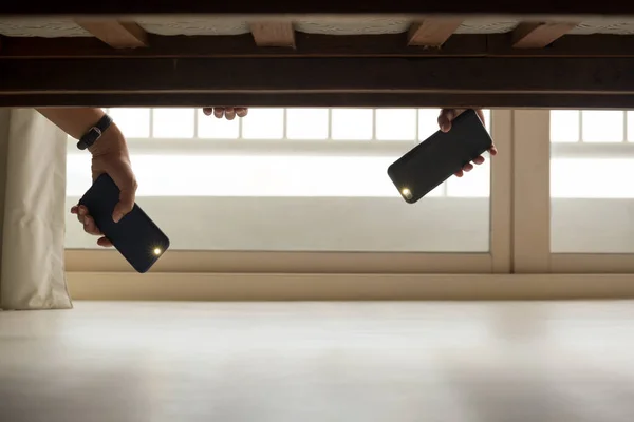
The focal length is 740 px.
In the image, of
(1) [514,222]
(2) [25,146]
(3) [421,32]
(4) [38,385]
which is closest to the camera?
(3) [421,32]

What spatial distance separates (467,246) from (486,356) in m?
1.30

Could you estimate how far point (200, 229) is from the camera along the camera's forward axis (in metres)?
2.56

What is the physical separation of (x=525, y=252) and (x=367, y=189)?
602 mm

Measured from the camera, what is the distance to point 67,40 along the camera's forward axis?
792 mm

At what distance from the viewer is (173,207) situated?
2.58 meters

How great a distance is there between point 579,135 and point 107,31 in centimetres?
234

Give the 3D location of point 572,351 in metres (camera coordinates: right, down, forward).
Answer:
(0.43, 0.24, 1.26)

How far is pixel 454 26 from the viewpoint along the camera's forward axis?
67 centimetres

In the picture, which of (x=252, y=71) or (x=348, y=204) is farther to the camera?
(x=348, y=204)

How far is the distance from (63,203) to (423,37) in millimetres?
1543

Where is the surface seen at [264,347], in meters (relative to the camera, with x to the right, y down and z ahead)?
(-0.09, 0.24, 1.30)

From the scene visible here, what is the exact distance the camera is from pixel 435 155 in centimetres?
125

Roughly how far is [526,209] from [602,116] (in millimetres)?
672

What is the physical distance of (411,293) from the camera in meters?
2.25

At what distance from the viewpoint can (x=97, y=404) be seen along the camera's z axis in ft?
2.78

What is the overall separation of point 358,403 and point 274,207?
1704 millimetres

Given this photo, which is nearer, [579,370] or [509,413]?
[509,413]

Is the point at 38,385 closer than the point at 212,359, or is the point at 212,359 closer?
the point at 38,385

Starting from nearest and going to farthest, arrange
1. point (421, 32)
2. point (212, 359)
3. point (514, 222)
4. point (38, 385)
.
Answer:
point (421, 32), point (38, 385), point (212, 359), point (514, 222)

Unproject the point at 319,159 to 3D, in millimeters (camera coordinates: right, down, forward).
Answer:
(10, -184, 2658)

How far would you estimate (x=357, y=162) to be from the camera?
267 cm

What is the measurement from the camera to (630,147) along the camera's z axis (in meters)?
2.74
